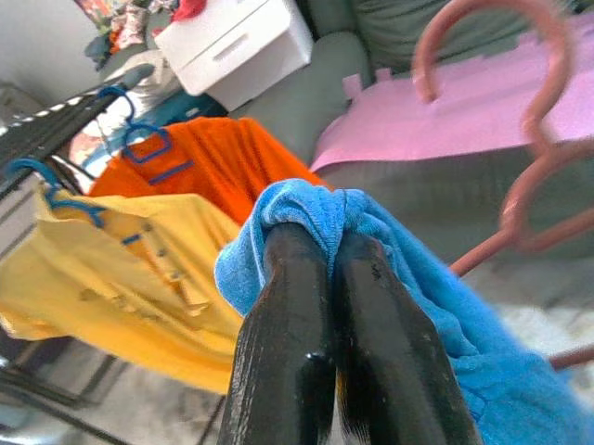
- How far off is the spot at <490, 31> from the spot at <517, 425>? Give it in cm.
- Approximately 107.2 cm
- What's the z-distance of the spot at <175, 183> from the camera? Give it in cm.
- Approximately 72.0 cm
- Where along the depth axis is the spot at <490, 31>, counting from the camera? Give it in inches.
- Approximately 36.6 in
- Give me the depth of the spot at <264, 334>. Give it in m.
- Approximately 0.061 m
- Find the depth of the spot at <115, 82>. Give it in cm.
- Approximately 64.5 cm
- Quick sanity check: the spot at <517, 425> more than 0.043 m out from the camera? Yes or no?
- Yes
